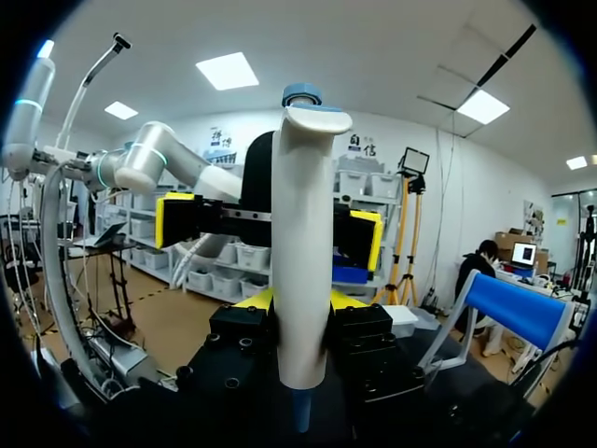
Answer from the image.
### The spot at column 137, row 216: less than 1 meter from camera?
no

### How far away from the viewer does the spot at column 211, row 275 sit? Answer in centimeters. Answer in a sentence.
The spot at column 211, row 275 has a depth from the camera of 200.5 centimeters.

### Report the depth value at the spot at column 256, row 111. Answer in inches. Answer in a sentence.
The spot at column 256, row 111 lies at roughly 99.7 inches from the camera.

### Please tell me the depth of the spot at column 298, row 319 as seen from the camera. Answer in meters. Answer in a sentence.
From the viewpoint of this photo, the spot at column 298, row 319 is 0.072 meters away.

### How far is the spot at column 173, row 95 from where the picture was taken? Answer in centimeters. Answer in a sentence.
The distance between the lens and the spot at column 173, row 95 is 197.4 centimeters.

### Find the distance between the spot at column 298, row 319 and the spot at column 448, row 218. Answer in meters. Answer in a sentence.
A string stretched from the spot at column 298, row 319 to the spot at column 448, row 218 would measure 2.908 meters.

